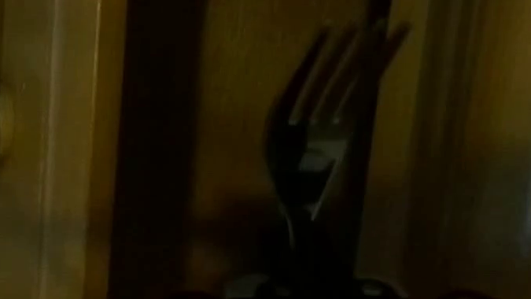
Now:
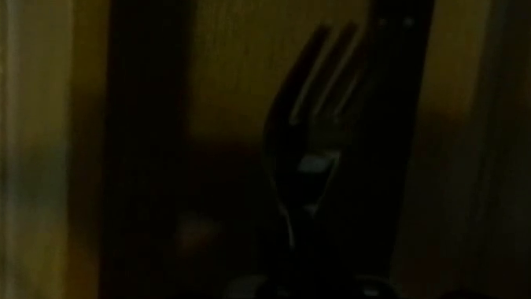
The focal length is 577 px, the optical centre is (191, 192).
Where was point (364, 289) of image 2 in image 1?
on the gripper
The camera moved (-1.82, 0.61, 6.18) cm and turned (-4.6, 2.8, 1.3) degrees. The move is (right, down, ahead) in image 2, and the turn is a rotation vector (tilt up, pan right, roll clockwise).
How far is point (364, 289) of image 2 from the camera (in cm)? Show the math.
Match in image 1: it moves with the camera, so can't triangulate
Depth ~ 12.9 cm
